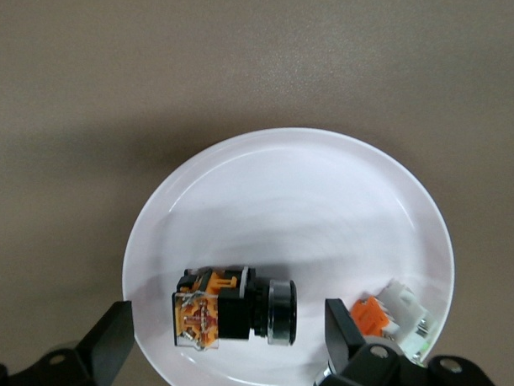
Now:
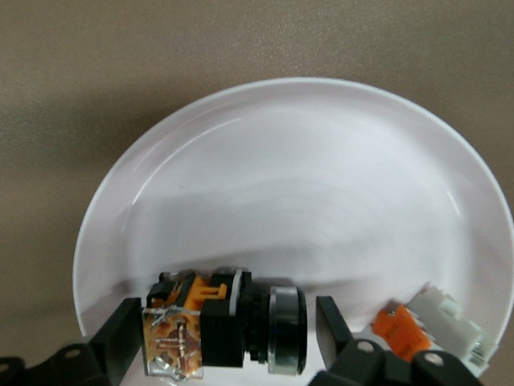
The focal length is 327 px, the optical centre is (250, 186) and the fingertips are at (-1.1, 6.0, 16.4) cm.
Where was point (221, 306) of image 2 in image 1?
[233, 292]
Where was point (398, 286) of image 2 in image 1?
[369, 281]
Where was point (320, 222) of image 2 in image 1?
[308, 231]
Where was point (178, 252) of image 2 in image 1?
[200, 252]
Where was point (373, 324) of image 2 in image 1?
[351, 311]
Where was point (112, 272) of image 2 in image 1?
[149, 267]
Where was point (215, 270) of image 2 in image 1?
[227, 267]
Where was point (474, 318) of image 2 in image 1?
[426, 304]
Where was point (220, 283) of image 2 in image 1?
[232, 276]
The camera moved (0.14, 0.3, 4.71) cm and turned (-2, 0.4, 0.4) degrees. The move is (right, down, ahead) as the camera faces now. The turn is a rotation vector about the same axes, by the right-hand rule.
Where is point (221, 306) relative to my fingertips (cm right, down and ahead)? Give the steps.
Match in image 1: (233, 292)
Lens distortion: small
Corrected for the turn = (233, 292) rotated by (2, -0.4, -0.4) degrees = (232, 280)
Parallax in y = 280 - 306 = -26 px
Pixels from centre = 280 - 186 = 94 px
Depth = (focal length * move down - pixels from centre * move ahead) / parallax = (327 * 0.3 - 94 * 4.71) / (-26) = (98.1 - 442.74) / (-26) = -344.64 / (-26) = 13.3 cm
Right of the camera = (x - centre x) * depth / focal length = (221 - 250) * 13.3 / 327 = -1.2 cm
Down from the camera = (y - centre y) * depth / focal length = (306 - 186) * 13.3 / 327 = 4.9 cm
From the fingertips = (right, down, depth) - fingertips = (-1.2, 4.9, 13.3) - (-1.1, 6.0, 16.4) = (-0.1, -1.1, -3.1) cm
Is that point where the fingertips would close? maybe
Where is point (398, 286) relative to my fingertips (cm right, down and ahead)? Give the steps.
Match in image 1: (369, 281)
Lens distortion: small
Corrected for the turn = (369, 281) rotated by (2, -0.4, -0.4) degrees = (366, 268)
Parallax in x = 366 - 398 = -32 px
Pixels from centre = 366 - 250 = 116 px
Depth = (focal length * move right - pixels from centre * move ahead) / parallax = (327 * 0.14 - 116 * 4.71) / (-32) = (45.78 - 546.36) / (-32) = -500.58 / (-32) = 15.6 cm
Right of the camera = (x - centre x) * depth / focal length = (398 - 250) * 15.6 / 327 = 7.1 cm
Down from the camera = (y - centre y) * depth / focal length = (286 - 186) * 15.6 / 327 = 4.8 cm
From the fingertips = (right, down, depth) - fingertips = (7.1, 4.8, 15.6) - (-1.1, 6.0, 16.4) = (8.2, -1.2, -0.8) cm
Is that point where the fingertips would close? no
